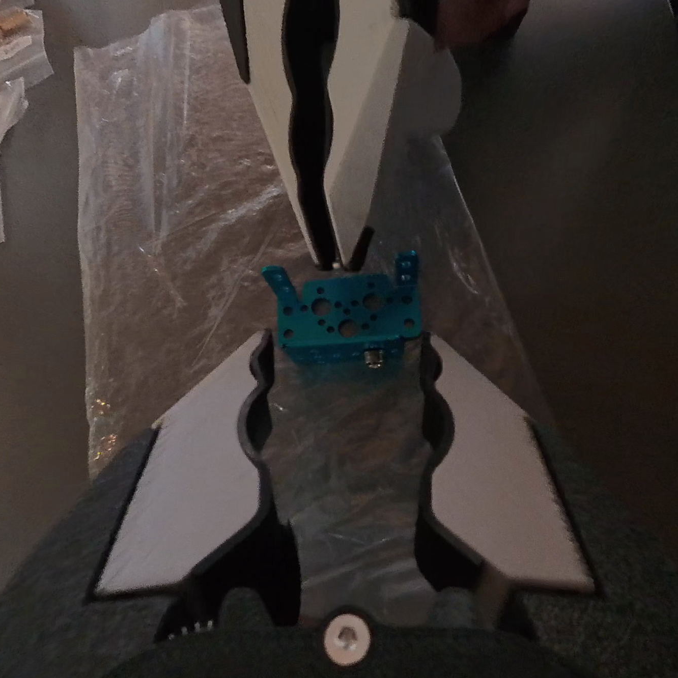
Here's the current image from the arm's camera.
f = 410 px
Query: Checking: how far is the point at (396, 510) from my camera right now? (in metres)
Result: Around 0.140 m
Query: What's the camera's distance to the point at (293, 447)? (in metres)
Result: Around 0.154 m
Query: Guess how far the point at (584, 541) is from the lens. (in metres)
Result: Around 0.063 m
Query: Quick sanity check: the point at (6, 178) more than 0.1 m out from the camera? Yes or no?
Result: Yes
